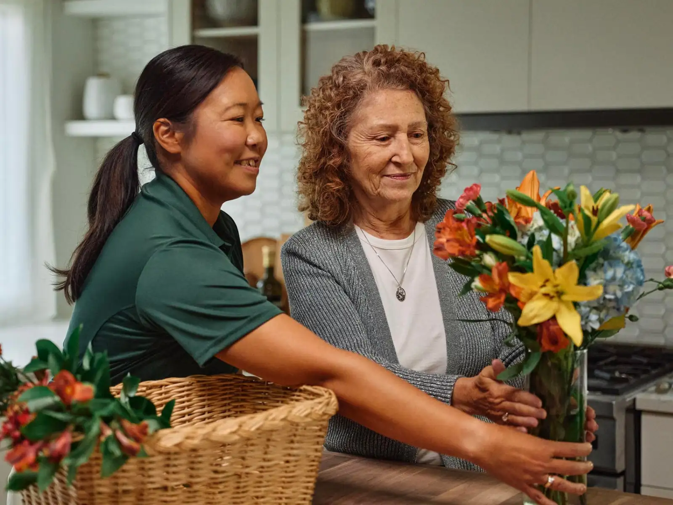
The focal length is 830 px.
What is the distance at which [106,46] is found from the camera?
13.5 feet

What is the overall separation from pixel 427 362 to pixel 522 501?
0.46 metres

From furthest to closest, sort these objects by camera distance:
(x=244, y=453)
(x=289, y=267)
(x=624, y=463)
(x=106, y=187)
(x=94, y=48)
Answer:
(x=94, y=48) > (x=624, y=463) > (x=289, y=267) > (x=106, y=187) > (x=244, y=453)

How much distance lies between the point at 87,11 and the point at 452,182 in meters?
1.88

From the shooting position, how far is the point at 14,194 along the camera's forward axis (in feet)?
12.2

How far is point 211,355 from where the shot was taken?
1144mm

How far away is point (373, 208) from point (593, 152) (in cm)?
165

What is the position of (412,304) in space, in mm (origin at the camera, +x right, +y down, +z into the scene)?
(159, 109, 1744)

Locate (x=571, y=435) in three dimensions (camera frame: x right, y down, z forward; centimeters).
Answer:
(32, 25, 113)

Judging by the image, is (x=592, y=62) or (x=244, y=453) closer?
(x=244, y=453)

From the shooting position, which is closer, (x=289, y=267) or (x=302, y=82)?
(x=289, y=267)

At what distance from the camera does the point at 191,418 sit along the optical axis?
4.30 feet

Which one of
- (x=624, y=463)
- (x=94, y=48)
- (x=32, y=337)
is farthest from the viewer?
(x=94, y=48)

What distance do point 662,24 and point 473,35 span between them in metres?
0.61

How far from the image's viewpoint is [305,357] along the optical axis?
117cm

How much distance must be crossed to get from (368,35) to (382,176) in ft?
5.17

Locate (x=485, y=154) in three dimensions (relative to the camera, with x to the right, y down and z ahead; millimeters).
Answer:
(596, -392, 3314)

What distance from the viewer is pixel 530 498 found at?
117 centimetres

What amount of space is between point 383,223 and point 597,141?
64.3 inches

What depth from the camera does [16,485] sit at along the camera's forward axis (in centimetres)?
91

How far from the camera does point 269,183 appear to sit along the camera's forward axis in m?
3.79

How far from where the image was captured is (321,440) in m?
1.12

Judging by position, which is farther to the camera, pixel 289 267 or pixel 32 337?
pixel 32 337
